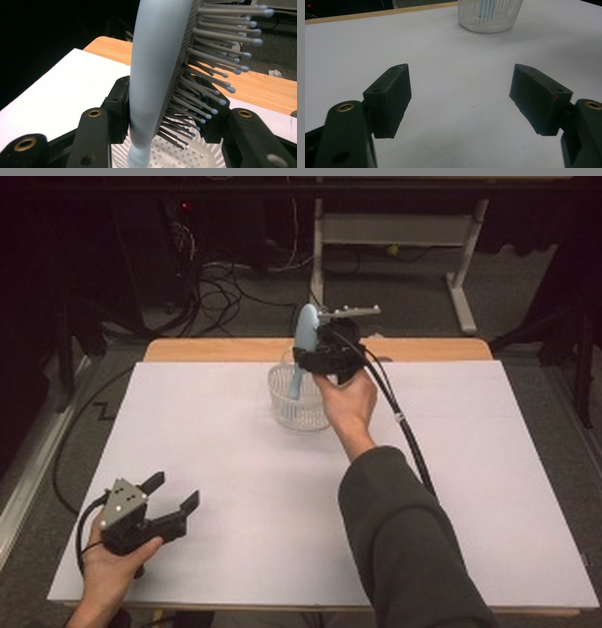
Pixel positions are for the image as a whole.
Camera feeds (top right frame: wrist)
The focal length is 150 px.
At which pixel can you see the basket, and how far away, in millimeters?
(488, 17), 284 millimeters

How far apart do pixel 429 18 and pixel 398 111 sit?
1.053 feet

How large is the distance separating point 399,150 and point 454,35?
0.233 metres

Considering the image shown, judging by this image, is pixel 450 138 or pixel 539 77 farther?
pixel 450 138

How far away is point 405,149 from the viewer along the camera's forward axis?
13.8 cm

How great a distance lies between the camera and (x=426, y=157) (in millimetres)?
134

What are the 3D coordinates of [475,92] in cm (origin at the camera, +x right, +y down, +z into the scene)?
(2.7, 1.0, 19.3)

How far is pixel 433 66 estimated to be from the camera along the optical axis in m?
0.228

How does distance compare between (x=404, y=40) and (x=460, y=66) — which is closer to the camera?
(x=460, y=66)

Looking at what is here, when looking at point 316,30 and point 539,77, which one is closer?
point 539,77

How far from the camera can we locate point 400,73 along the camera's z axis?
9.4 centimetres

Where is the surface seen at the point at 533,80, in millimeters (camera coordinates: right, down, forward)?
(46, -2, 87)

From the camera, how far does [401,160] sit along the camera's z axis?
0.132 meters

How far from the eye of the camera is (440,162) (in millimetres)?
132

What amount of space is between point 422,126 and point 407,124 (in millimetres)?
16

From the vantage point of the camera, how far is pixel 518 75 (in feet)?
0.329

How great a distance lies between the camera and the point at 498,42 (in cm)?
28.7

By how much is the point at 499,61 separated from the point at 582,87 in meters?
0.117
